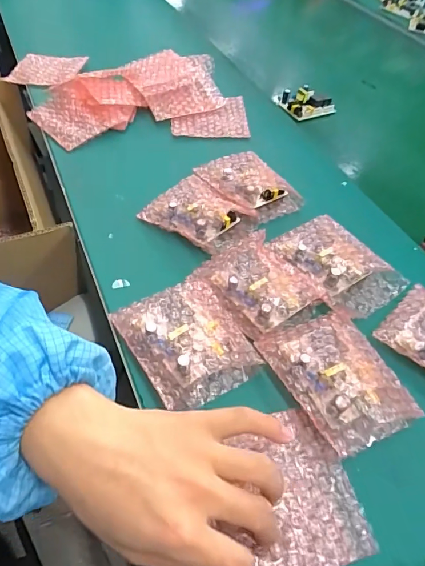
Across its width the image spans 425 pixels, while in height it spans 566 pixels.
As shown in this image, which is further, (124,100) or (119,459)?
(124,100)

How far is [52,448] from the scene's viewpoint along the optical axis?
0.242 m

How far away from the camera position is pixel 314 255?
422 millimetres

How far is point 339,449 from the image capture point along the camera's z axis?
1.007 ft

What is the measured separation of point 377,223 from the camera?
0.522 meters

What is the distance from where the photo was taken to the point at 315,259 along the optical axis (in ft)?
1.380

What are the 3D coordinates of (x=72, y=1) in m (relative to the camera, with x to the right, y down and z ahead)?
(-0.378, -0.758, 1.059)

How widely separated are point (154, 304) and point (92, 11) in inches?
41.91

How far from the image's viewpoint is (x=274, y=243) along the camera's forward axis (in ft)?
1.458

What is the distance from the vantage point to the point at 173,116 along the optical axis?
1.996 feet

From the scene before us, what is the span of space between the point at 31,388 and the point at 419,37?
3.582 ft

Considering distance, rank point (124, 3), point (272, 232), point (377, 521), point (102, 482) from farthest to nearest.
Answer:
1. point (124, 3)
2. point (272, 232)
3. point (377, 521)
4. point (102, 482)

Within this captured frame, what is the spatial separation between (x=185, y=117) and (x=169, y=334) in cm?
39.0

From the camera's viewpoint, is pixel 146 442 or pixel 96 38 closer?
pixel 146 442

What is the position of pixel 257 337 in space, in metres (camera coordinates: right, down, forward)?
(0.041, 0.049, 0.377)

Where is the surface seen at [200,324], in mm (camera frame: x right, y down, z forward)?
(-10, 36, 361)

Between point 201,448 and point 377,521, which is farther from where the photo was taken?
point 377,521

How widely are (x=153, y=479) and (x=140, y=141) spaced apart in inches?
18.48

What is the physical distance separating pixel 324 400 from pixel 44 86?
0.639 metres

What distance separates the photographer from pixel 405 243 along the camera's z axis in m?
0.492

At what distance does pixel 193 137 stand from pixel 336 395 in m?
0.417

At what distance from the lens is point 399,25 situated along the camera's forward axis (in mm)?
976

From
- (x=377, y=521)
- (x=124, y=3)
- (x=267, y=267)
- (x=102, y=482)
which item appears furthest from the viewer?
(x=124, y=3)
